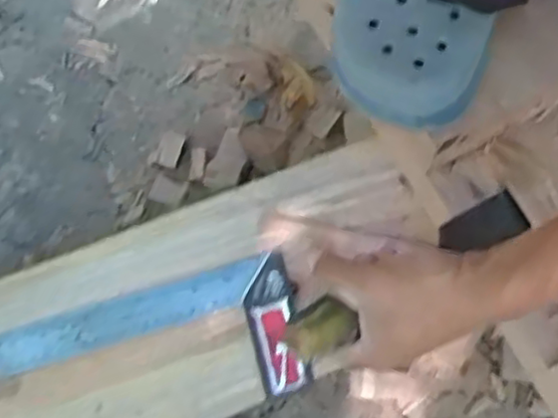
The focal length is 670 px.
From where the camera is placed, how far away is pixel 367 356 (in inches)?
16.63

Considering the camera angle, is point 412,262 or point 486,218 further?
point 486,218

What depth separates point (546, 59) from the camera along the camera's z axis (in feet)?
1.571

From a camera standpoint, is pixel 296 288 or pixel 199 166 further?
pixel 199 166

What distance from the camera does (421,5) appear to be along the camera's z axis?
44.6cm

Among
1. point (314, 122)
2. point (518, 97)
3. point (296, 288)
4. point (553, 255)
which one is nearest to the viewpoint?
point (553, 255)

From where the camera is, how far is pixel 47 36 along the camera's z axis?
1.042m

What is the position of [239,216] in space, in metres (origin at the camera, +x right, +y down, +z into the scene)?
(-0.033, 0.006, 0.617)

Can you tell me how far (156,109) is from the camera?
38.47 inches

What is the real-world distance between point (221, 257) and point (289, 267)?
0.061 meters

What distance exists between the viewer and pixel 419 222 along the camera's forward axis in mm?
595

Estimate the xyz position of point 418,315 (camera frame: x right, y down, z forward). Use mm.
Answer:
(80, 62, 384)

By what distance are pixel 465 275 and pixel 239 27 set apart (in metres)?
0.695

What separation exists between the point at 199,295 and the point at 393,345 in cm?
24.1

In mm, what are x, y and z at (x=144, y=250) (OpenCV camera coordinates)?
(-115, 36, 625)

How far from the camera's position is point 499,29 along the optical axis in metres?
0.472

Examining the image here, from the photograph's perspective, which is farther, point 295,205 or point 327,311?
point 295,205

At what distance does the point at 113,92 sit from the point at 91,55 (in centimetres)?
7.1

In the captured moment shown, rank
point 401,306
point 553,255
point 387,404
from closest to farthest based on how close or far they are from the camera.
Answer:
point 553,255 → point 401,306 → point 387,404

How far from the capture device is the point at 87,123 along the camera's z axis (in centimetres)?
98.3

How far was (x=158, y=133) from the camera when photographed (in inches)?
37.96

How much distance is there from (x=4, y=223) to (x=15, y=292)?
36.8 cm

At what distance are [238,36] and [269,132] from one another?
153mm
